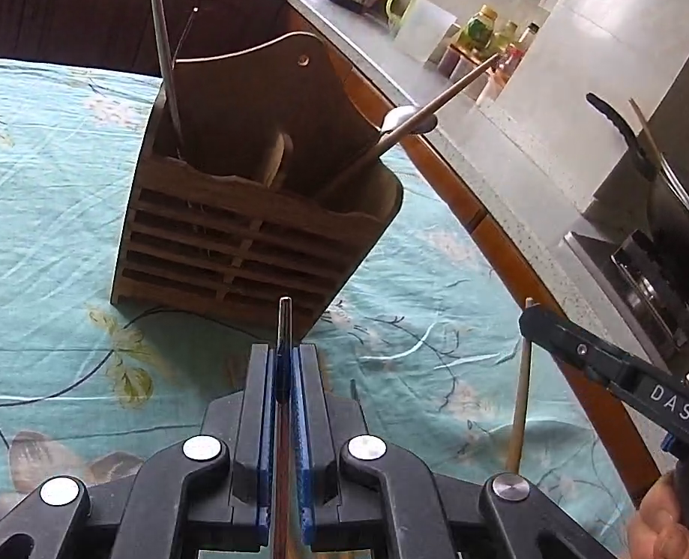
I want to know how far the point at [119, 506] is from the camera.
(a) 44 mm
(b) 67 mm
(b) 67 mm
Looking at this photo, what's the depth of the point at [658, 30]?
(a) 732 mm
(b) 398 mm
(a) 732 mm
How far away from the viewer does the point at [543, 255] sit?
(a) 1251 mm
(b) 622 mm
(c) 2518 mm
(b) 622 mm
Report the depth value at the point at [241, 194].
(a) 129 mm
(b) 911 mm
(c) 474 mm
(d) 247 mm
(d) 247 mm
